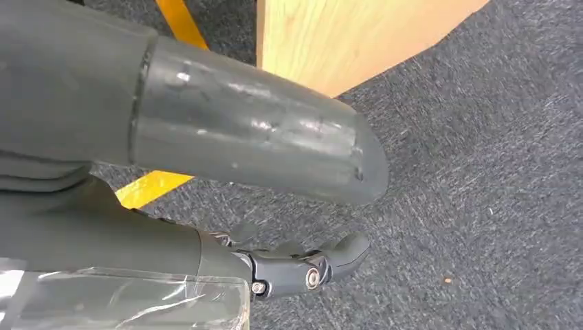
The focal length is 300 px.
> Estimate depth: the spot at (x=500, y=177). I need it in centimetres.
77.8
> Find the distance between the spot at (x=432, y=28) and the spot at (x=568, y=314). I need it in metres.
0.810
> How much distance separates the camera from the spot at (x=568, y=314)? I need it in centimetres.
76.7
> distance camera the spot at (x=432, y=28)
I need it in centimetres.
60.3
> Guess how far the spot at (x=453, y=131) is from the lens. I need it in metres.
0.773
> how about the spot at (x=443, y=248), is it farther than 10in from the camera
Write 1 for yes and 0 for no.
1
